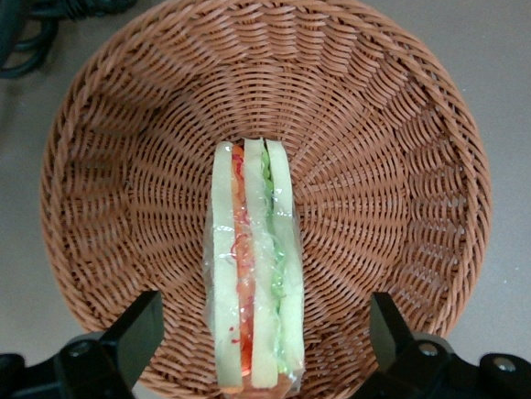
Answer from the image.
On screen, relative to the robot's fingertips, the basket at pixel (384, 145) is higher.
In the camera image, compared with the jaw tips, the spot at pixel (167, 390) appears lower.
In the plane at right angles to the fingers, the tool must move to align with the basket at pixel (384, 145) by 3.1 inches right and 2.6 inches up.
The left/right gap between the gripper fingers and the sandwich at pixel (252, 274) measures 0.4 inches left.
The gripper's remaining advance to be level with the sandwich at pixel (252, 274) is 1.1 inches.
